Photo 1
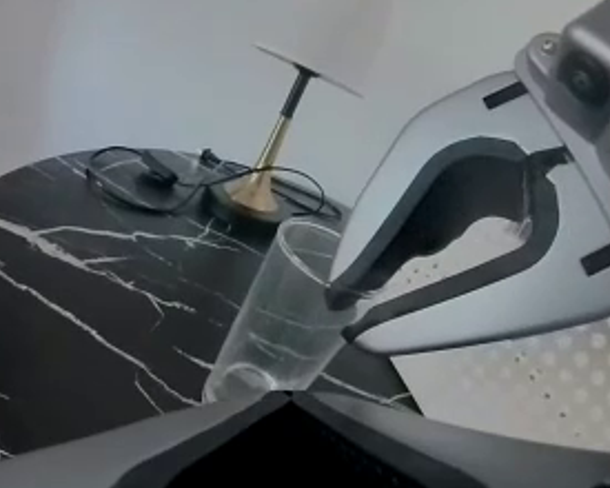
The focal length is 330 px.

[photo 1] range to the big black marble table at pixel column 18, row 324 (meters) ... 0.176
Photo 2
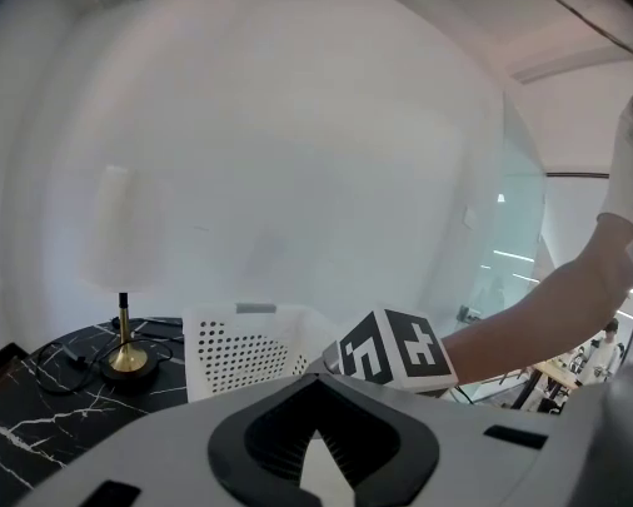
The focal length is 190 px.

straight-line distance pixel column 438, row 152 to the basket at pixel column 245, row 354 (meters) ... 0.981
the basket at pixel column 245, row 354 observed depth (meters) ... 0.305
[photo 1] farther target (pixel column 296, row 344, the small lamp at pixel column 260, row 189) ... small lamp at pixel column 260, row 189
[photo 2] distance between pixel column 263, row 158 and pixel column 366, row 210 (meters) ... 0.379
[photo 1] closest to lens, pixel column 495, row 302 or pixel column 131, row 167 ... pixel column 495, row 302
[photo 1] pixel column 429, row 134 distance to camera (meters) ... 0.120
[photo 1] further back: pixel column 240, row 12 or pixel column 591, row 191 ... pixel column 240, row 12
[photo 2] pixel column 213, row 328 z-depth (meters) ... 0.260
